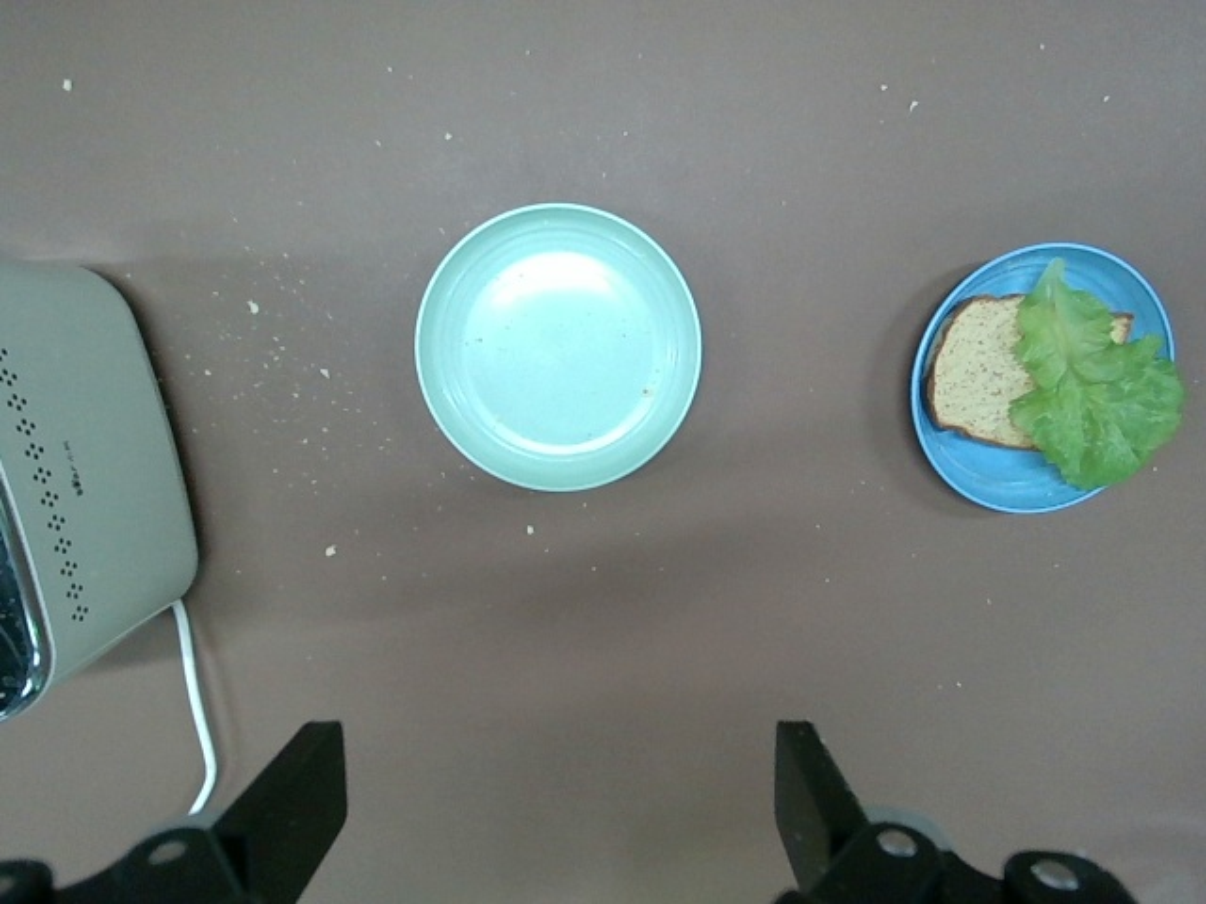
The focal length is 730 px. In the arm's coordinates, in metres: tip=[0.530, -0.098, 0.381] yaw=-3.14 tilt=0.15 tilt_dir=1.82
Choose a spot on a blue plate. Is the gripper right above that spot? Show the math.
Blue plate: pixel (558, 347)
Going straight down, the gripper lands at: (575, 426)
Offset right in the picture ≈ -0.010 m
Offset up in the picture ≈ 0.057 m
Picture right, in the arm's axes = (cos(yaw), sin(yaw)) = (cos(-3.14), sin(-3.14)) = (-1.000, -0.002)
Picture up, in the arm's axes = (-sin(yaw), cos(yaw)) = (0.002, -1.000)
Move = offset right × picture right + offset up × picture up = -0.010 × (-1.000, -0.002) + 0.057 × (0.002, -1.000) = (0.010, -0.057) m
Target = tip + move = (0.530, -0.098) + (0.010, -0.057) = (0.540, -0.155) m
Length of the move = √(0.010² + (-0.057)²) = 0.058 m
Lined up (within 0.02 m)? 0.058 ≥ 0.02, so no
